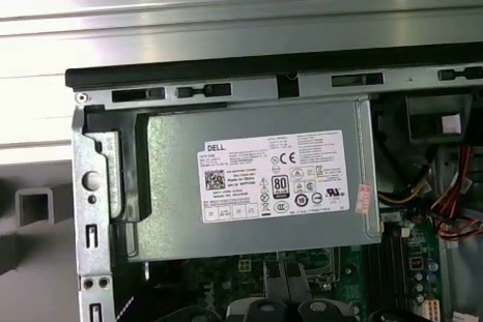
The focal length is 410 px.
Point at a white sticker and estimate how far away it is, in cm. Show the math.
Location: (275, 175)
Edge pixels: (200, 183), (346, 170)
Apparent size = sqrt((346 - 200)**2 + (183 - 170)**2) = 147 px
Actual size ~ 7.7 cm
Distance = focal length * actual size / apparent size = 410 * 7.7 / 147 = 21.5 cm
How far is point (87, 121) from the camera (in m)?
0.205
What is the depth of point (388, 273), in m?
0.349
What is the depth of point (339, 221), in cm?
21.6
